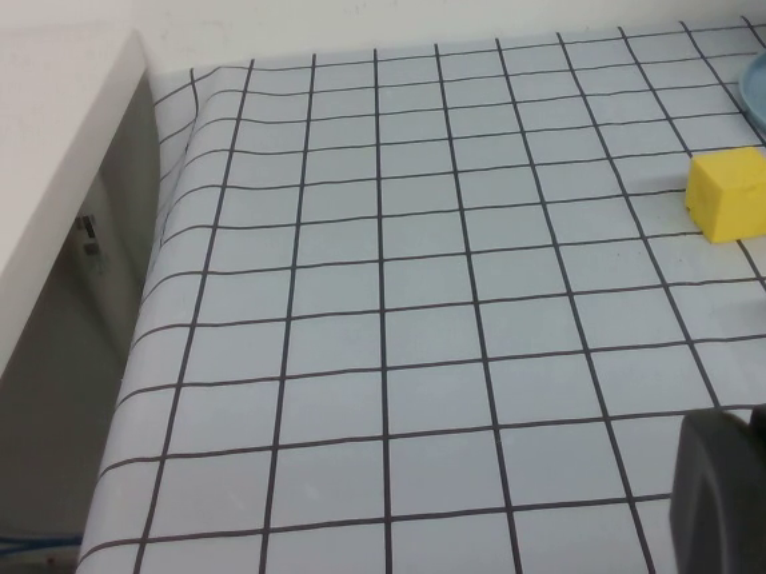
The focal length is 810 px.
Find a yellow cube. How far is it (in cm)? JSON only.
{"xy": [734, 196], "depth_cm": 47.1}
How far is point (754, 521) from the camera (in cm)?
8.8
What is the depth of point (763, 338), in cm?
42.3
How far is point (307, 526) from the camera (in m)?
0.349
